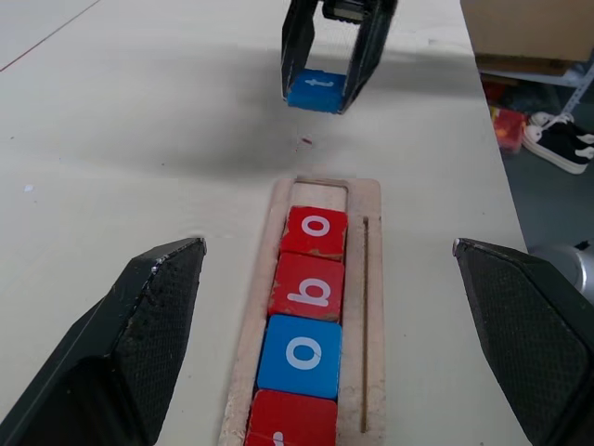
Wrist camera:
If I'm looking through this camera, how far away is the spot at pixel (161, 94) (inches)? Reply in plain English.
The camera is separated from the spot at pixel (161, 94) by 11.0 in.
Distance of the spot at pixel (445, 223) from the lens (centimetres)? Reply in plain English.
Measured from the camera, the spot at pixel (445, 223) is 21.0 cm away.
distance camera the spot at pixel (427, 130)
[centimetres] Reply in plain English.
The camera sees the spot at pixel (427, 130) at a depth of 26.8 cm.
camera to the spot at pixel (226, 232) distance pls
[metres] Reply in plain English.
The spot at pixel (226, 232) is at a depth of 0.198 m.
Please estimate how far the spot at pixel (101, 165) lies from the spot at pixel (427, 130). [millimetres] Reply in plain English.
Going straight from the spot at pixel (101, 165) to the spot at pixel (427, 130) covers 224 mm.
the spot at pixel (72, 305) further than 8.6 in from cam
no
